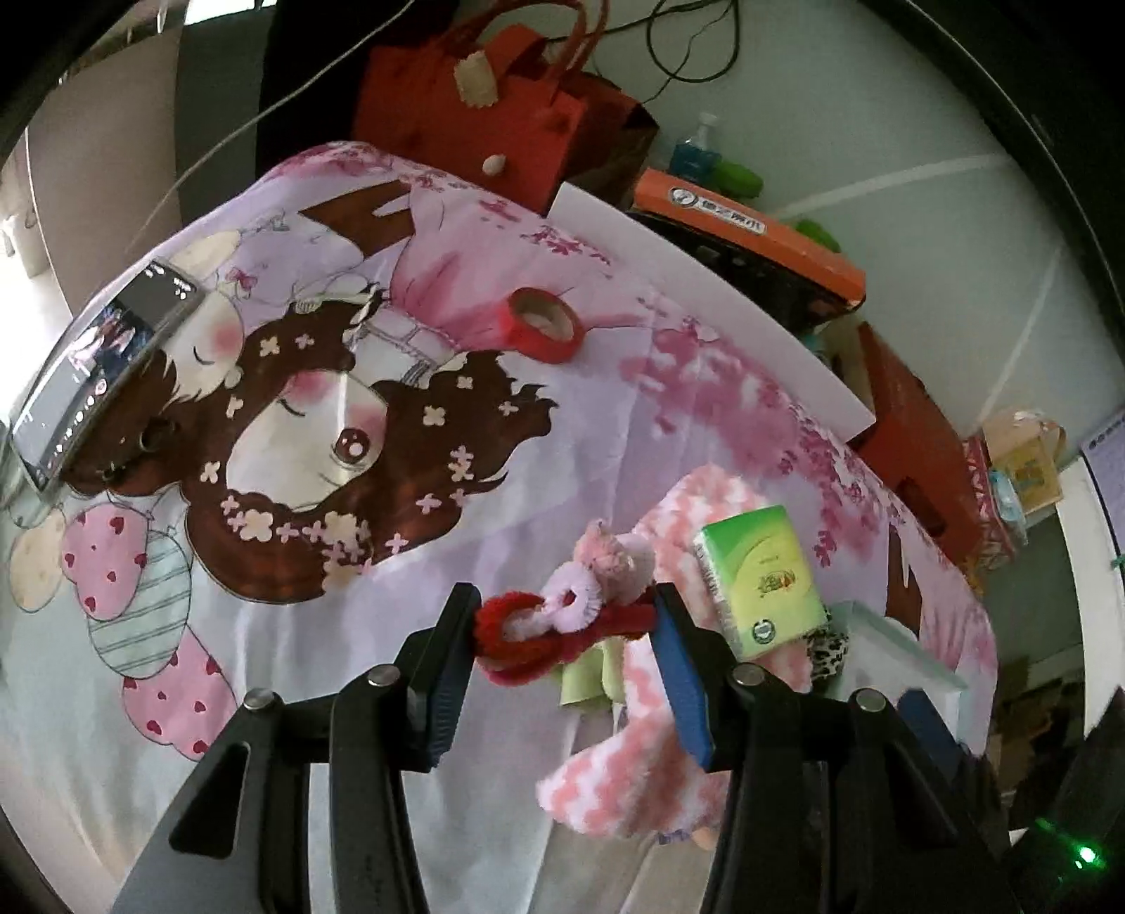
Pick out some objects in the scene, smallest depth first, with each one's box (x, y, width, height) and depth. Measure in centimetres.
pink fuzzy cloth: [537, 465, 274, 372], 12.8 cm
green tissue pack: [693, 506, 134, 153], 16.9 cm
white tray: [828, 602, 140, 139], 26.7 cm
red tape roll: [498, 288, 88, 75], 27.3 cm
orange box: [633, 169, 233, 142], 31.6 cm
clear plastic bottle: [669, 112, 52, 74], 44.9 cm

